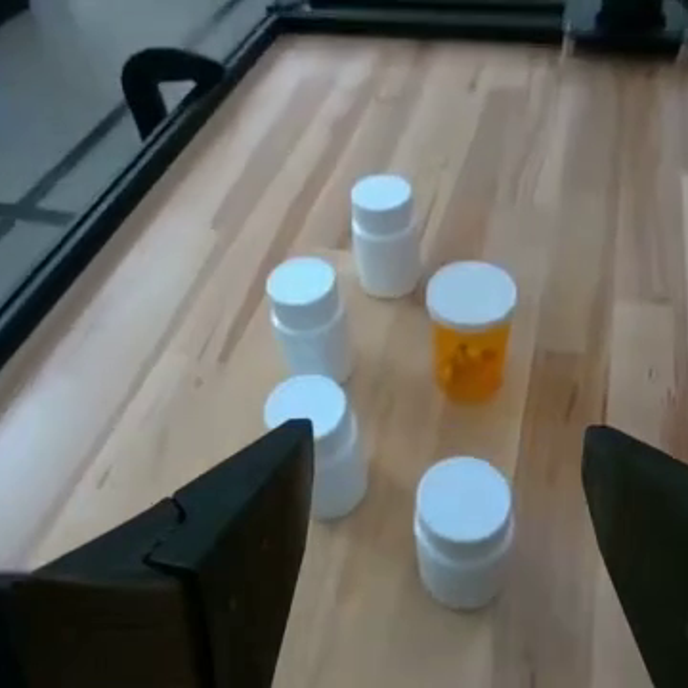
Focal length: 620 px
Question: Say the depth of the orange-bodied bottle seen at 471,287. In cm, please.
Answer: 31.0 centimeters

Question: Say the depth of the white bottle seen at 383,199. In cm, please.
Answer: 35.5 centimeters

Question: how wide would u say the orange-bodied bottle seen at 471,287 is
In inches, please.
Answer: 1.4 inches

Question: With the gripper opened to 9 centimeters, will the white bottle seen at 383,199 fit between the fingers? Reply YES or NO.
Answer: YES

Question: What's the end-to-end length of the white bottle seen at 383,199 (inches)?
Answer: 3.0 inches

